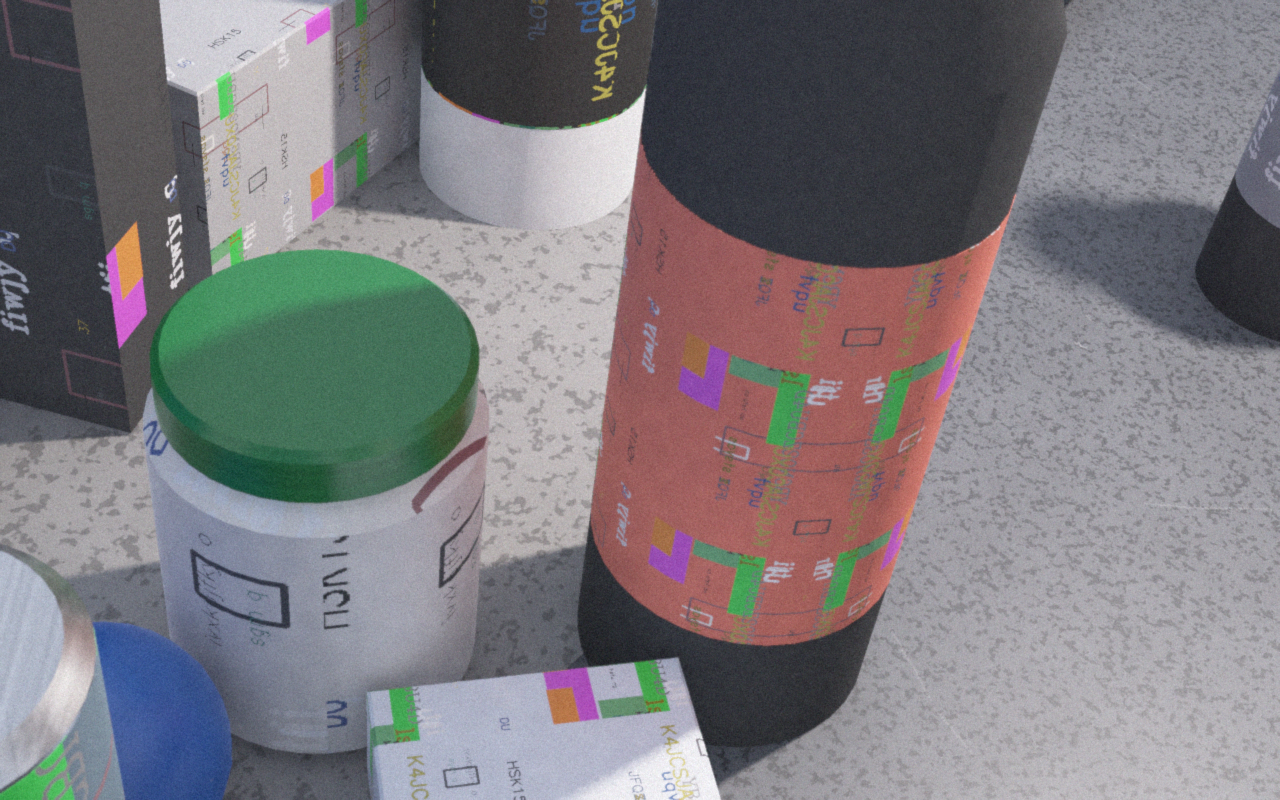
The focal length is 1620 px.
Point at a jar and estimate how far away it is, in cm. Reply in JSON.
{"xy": [317, 488], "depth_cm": 32.2}
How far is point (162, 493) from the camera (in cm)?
33.9
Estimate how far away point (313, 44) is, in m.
0.491
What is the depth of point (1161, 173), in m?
0.616
